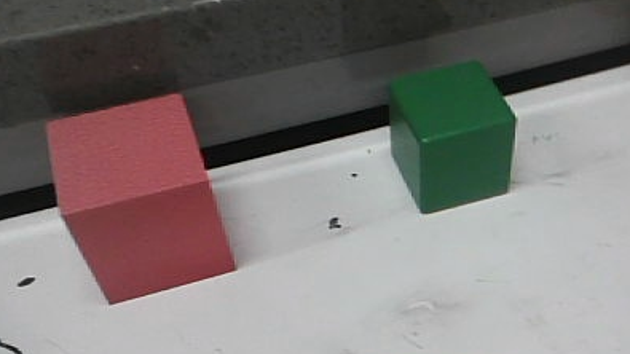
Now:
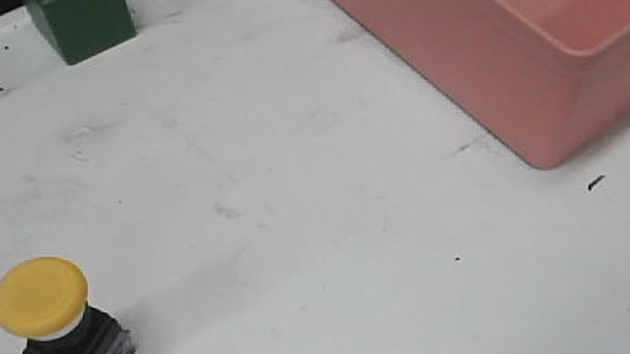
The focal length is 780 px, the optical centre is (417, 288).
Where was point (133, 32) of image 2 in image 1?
[505, 188]
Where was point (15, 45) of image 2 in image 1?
[364, 174]
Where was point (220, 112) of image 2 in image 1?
[602, 321]
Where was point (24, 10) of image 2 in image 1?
[386, 133]
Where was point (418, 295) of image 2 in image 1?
out of view
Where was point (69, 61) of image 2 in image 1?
[423, 208]
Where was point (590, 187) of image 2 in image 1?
out of view
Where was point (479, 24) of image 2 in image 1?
out of view
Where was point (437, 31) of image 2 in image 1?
out of view
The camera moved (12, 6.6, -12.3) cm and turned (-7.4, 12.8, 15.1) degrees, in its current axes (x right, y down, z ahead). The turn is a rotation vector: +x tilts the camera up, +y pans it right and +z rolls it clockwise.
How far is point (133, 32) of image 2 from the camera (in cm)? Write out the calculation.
In image 1: (505, 188)
Lens distortion: small
Without the rotation = (505, 188) rotated by (7.4, -12.8, -15.1) degrees = (288, 86)
Shift in x = 288 - 133 = 155 px
Pixels from centre = 288 - 417 = -129 px
Depth = (focal length * move right - pixels from centre * move ahead) / shift = (780 * 12 - (-129) * (-12.3)) / 155 = (9360 - 1586.7) / 155 = 7773.3 / 155 = 50.2 cm
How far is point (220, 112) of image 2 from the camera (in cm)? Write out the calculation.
In image 1: (602, 321)
Lens distortion: small
Without the rotation = (602, 321) rotated by (7.4, -12.8, -15.1) degrees = (416, 196)
Shift in x = 416 - 220 = 196 px
Pixels from centre = 416 - 417 = -1 px
Depth = (focal length * move right - pixels from centre * move ahead) / shift = (780 * 12 - (-1) * (-12.3)) / 196 = (9360 - 12.3) / 196 = 9347.7 / 196 = 47.7 cm
